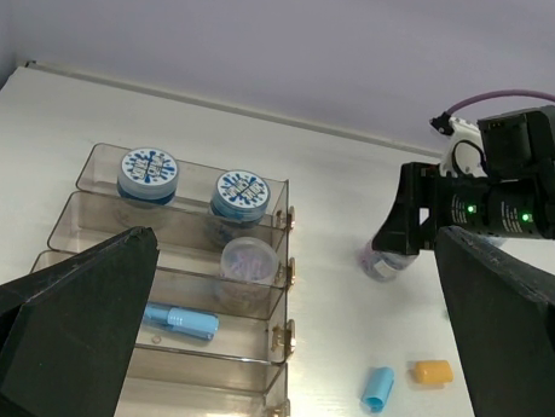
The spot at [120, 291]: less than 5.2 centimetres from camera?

no

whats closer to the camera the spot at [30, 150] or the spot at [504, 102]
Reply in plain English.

The spot at [30, 150] is nearer the lens.

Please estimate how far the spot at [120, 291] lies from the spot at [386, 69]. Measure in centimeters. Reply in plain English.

Estimated: 69.7 centimetres.

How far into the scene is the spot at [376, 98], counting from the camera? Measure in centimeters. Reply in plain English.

Maybe 78.3 centimetres.

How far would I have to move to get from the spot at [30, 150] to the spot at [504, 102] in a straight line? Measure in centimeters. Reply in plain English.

I get 73.2 centimetres.

